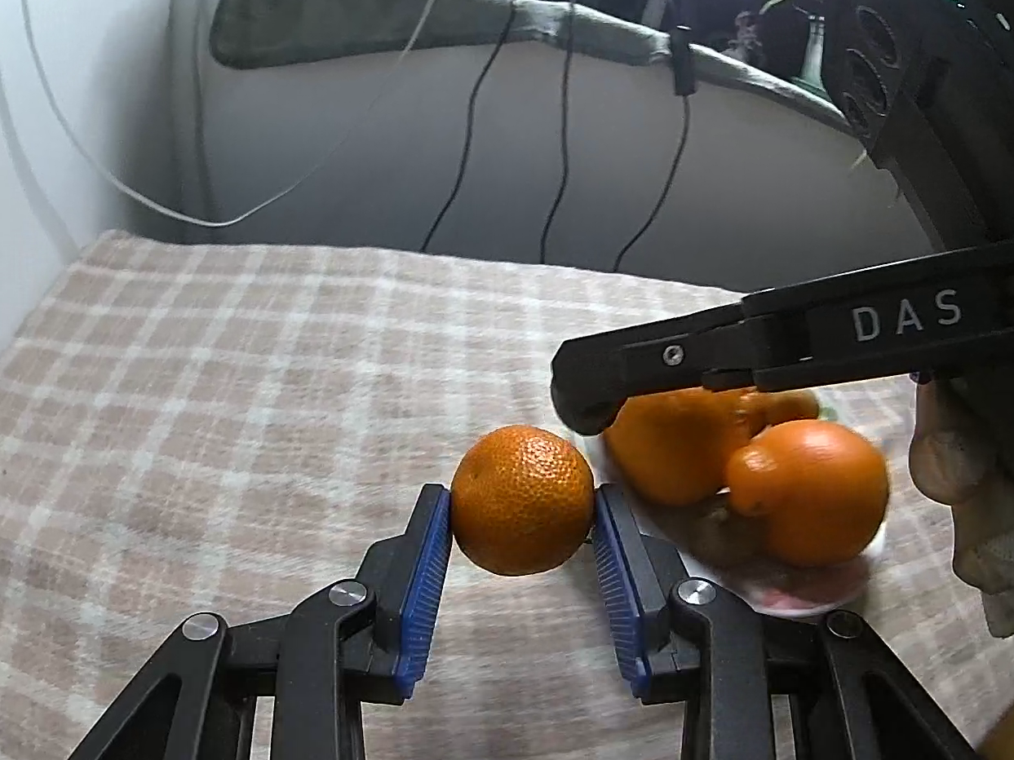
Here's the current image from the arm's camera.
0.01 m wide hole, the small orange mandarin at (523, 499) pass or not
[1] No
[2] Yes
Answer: 1
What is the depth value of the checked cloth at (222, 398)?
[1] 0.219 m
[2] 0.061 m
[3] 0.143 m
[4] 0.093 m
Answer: 1
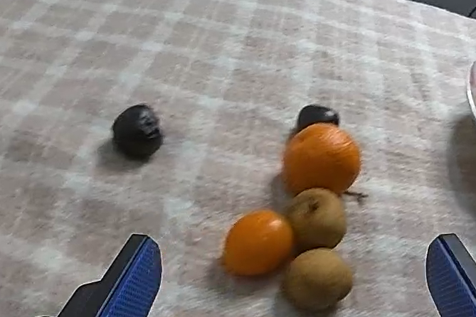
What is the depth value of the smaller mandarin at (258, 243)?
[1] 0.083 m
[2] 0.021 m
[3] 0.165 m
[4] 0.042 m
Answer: 3
